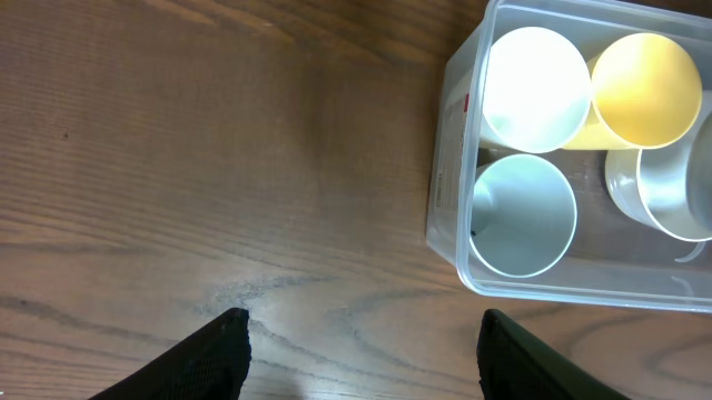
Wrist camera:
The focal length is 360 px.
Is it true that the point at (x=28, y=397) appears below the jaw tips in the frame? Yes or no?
Yes.

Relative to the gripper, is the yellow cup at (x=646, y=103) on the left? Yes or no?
No.

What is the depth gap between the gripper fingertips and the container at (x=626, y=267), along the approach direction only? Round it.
20 centimetres.

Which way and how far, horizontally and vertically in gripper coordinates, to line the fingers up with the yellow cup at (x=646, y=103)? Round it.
Right 20 centimetres / up 2 centimetres.

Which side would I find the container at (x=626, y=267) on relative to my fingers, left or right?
Right.

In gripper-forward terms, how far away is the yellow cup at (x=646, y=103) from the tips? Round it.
19 centimetres.

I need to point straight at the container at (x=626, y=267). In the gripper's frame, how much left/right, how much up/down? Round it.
Right 25 centimetres / down 13 centimetres.

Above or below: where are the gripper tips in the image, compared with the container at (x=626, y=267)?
Below.

